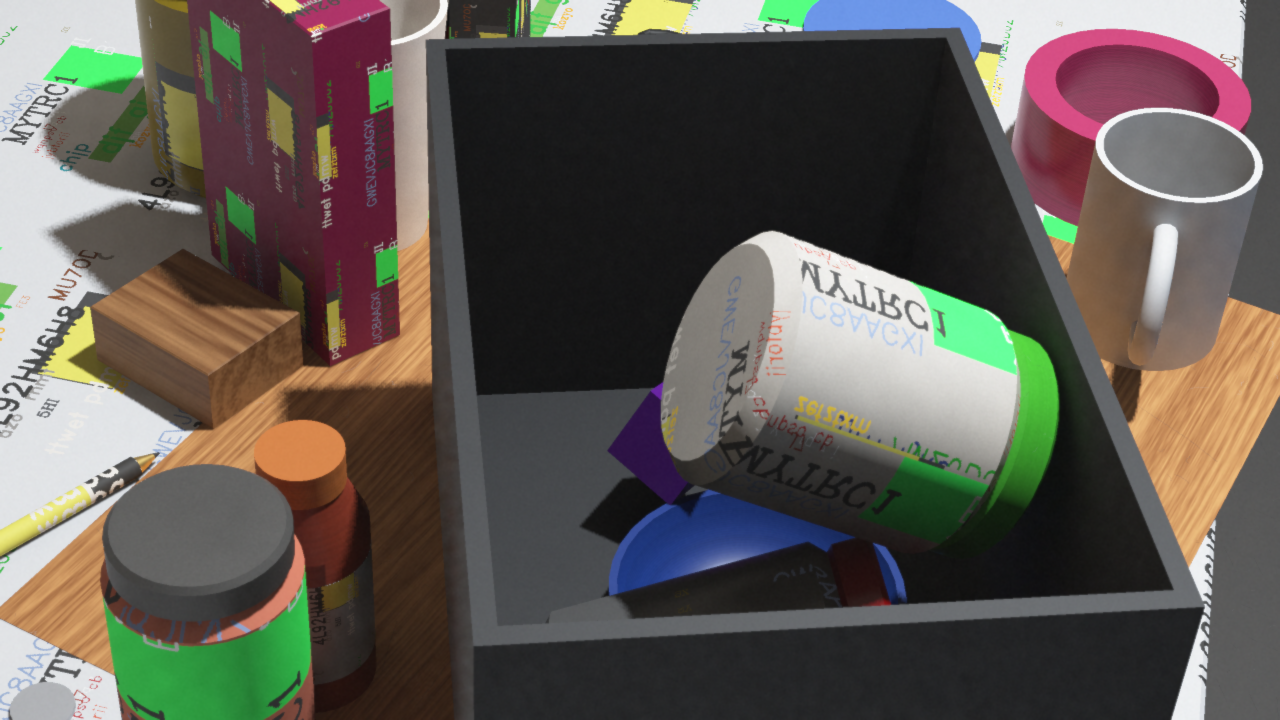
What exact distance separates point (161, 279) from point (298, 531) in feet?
0.740

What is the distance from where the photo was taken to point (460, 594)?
26.50 inches

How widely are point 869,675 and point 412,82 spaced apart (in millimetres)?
412

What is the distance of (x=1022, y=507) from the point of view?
695 millimetres

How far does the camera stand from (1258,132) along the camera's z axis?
8.475 ft

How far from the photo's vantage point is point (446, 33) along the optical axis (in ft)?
3.567

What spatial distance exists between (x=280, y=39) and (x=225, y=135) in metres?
0.087

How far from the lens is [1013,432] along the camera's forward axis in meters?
0.688

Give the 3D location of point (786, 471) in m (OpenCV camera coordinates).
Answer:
(0.044, 0.033, 0.670)

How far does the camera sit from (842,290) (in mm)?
671

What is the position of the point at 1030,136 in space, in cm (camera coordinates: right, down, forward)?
(18.1, -10.4, 103.6)

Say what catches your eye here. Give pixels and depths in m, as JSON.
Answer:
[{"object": "jar", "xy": [207, 599], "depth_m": 0.670}]

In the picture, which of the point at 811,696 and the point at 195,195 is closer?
the point at 811,696

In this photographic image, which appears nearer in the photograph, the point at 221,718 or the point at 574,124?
the point at 221,718

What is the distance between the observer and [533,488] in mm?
877

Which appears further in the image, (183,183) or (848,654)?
(183,183)

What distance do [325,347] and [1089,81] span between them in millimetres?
401

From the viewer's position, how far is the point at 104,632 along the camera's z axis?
813mm
